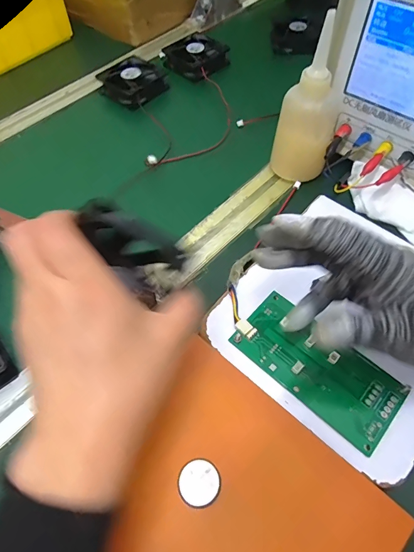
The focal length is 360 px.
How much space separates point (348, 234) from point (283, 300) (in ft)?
0.37

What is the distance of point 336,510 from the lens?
0.775 feet

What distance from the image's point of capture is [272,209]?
0.41m

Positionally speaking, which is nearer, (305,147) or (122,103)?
(305,147)

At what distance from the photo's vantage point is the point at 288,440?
26.2cm

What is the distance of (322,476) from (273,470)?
33 mm

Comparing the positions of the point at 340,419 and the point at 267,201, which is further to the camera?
the point at 267,201

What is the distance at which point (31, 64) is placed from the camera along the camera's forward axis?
611mm

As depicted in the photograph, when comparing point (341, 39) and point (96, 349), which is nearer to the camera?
point (96, 349)

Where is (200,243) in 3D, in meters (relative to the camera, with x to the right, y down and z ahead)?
(-0.007, -0.035, 0.389)

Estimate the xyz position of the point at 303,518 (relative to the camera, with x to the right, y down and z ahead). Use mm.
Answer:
(63, 158, 236)

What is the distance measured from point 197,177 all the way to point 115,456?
45.1cm

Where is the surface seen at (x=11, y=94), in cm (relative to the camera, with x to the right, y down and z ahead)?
(-32.6, -30.3, 60.3)

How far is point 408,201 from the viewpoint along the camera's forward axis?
1.273 feet

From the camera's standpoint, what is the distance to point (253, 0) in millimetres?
697

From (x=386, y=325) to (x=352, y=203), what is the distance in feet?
0.71

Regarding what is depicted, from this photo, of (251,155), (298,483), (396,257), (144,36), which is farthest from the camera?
(144,36)

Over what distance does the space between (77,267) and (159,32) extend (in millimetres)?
619

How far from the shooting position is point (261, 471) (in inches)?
9.96

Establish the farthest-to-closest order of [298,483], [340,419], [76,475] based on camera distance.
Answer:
[340,419]
[298,483]
[76,475]

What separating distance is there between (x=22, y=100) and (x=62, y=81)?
0.270 feet

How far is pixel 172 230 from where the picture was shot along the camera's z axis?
23.34 inches

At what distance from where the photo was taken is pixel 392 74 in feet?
1.15
